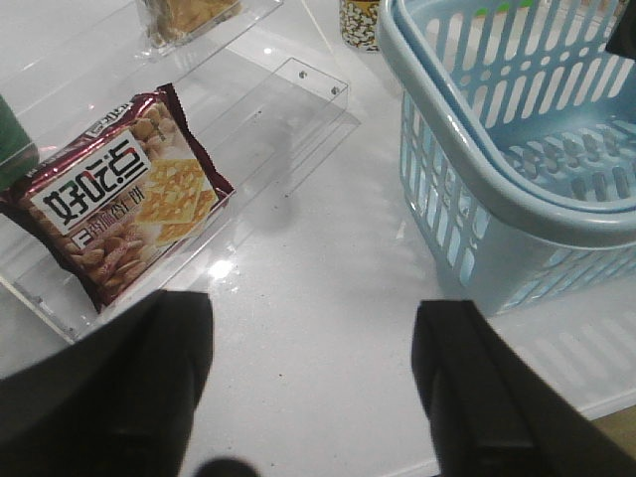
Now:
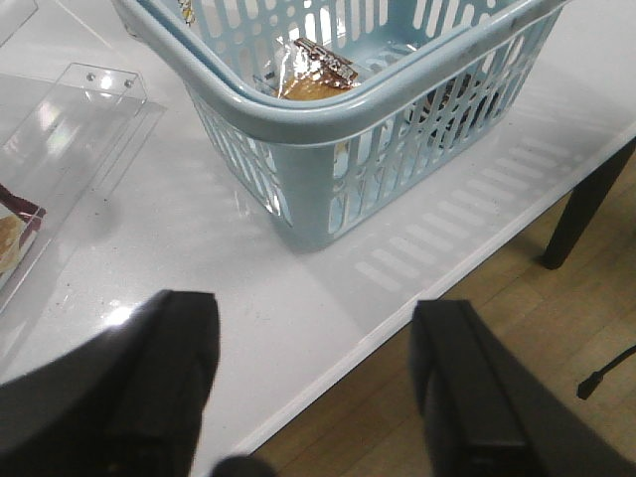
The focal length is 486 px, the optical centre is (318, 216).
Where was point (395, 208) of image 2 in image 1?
[574, 301]
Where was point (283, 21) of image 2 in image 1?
[514, 73]
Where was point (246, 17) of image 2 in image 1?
[481, 62]
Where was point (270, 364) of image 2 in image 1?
[402, 418]
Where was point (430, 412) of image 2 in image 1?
on the gripper
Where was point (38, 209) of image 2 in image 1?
[232, 190]
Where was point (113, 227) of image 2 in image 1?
[287, 224]
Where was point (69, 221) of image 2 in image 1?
[251, 205]
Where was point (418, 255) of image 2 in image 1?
[589, 364]
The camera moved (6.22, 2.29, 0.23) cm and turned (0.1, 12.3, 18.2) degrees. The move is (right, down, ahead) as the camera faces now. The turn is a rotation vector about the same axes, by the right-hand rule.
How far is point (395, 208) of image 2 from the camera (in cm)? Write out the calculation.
Match in image 1: (574, 301)
Lens distortion: small
Corrected for the turn = (574, 301) rotated by (-0.1, -12.3, -18.2) degrees = (466, 233)
Disparity in x = 466 - 395 = 71 px
Pixels from centre = 466 - 318 = 148 px
Depth = (focal length × move right - pixels from centre × move ahead) / disparity = (486 × 6.22 - 148 × 0.23) / 71 = (3022.92 - 34.04) / 71 = 2988.88 / 71 = 42.1 cm
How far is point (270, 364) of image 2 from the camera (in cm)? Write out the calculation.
Match in image 1: (402, 418)
Lens distortion: small
Corrected for the turn = (402, 418) rotated by (-0.1, -12.3, -18.2) degrees = (356, 394)
Disparity in x = 356 - 270 = 86 px
Pixels from centre = 356 - 318 = 38 px
Depth = (focal length × move right - pixels from centre × move ahead) / disparity = (486 × 6.22 - 38 × 0.23) / 86 = (3022.92 - 8.74) / 86 = 3014.18 / 86 = 35.0 cm
